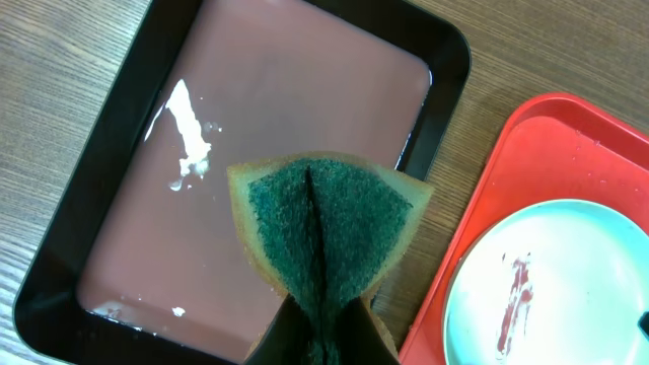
<question>The spot at (x=33, y=67) — depth?</question>
<answer>21.5cm.</answer>
<question>How far from the camera would you say the spot at (x=147, y=240) is?</question>
<answer>22.3cm.</answer>
<question>Is the spot at (x=339, y=311) nearer the camera than the spot at (x=266, y=324), or is it the reverse?</question>
<answer>The spot at (x=339, y=311).</answer>
<question>Looking at this photo, what's the depth of the spot at (x=419, y=99)?</question>
<answer>24.4cm.</answer>
<question>At what distance from the camera does the spot at (x=584, y=335) appear?</question>
<answer>25.7cm.</answer>
<question>Report the depth value at the spot at (x=257, y=88).</question>
<answer>23.1cm.</answer>
